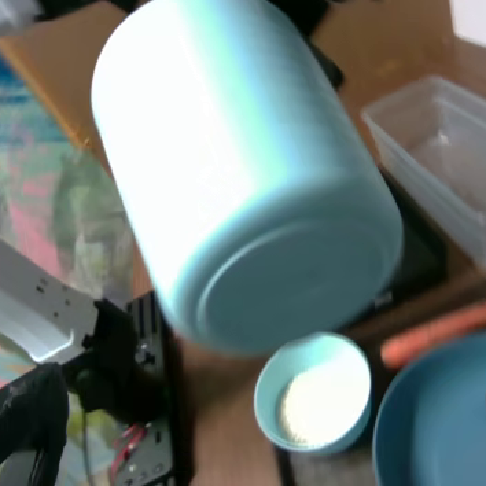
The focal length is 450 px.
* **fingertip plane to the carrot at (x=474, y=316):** 0.310 m
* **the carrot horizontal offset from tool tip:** right 0.194 m
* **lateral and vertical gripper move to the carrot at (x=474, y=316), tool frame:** right 0.194 m, down 0.193 m
